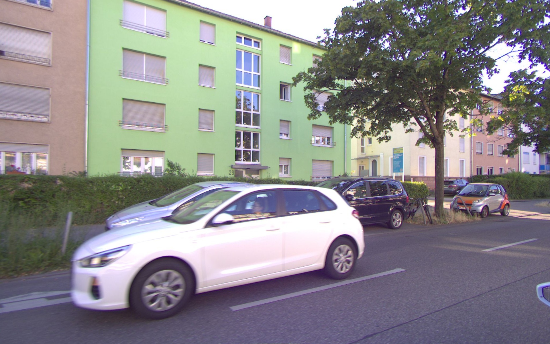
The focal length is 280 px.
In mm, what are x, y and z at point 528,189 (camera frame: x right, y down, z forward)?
(23532, 1402, 26363)

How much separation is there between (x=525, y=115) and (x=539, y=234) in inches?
606

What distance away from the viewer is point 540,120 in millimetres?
19121

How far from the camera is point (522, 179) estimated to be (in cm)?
2540

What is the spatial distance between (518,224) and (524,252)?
5.51m

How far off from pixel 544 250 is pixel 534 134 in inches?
746

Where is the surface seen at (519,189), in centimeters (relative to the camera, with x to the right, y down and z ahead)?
(2157, 128, 2510)

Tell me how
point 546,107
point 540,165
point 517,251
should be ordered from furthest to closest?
1. point 540,165
2. point 546,107
3. point 517,251

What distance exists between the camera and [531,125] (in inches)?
808

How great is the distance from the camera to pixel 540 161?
156 ft

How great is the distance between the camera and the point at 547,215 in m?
13.3

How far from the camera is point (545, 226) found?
9.89 m

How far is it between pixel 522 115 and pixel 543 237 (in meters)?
16.1

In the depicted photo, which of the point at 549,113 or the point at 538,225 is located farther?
the point at 549,113

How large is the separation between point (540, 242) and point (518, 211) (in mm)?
10130

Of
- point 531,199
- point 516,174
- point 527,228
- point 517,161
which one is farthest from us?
point 517,161

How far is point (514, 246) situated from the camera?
21.7 ft

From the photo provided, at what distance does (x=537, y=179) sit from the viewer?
89.0ft

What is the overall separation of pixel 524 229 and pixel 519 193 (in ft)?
69.8

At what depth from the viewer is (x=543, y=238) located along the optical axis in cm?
752

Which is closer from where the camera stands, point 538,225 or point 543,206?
point 538,225

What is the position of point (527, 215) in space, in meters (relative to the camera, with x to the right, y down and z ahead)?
(11.96, 1.91, 13.45)

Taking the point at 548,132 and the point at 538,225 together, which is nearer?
the point at 538,225
